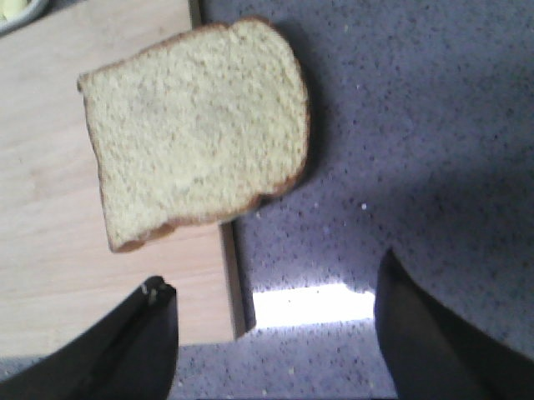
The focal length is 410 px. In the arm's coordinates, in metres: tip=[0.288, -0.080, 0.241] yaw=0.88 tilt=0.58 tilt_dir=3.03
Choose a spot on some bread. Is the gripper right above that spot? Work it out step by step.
Bread: at (198, 120)
Where the gripper would land: (350, 267)
Error right in the image ≈ -0.080 m
Error up in the image ≈ 0.089 m
Image right, in the arm's axes = (cos(yaw), sin(yaw)) = (cos(0.88), sin(0.88)) = (0.637, 0.771)
Image up, in the arm's axes = (-sin(yaw), cos(yaw)) = (-0.771, 0.637)
Move = error right × image right + error up × image up = -0.080 × (0.637, 0.771) + 0.089 × (-0.771, 0.637) = (-0.120, -0.005) m
New position = tip + move = (0.288, -0.080) + (-0.120, -0.005) = (0.168, -0.085) m
Distance to move = √((-0.120)² + (-0.005)²) = 0.120 m
Lined up (within 0.02 m)? 0.120 ≥ 0.02, so no
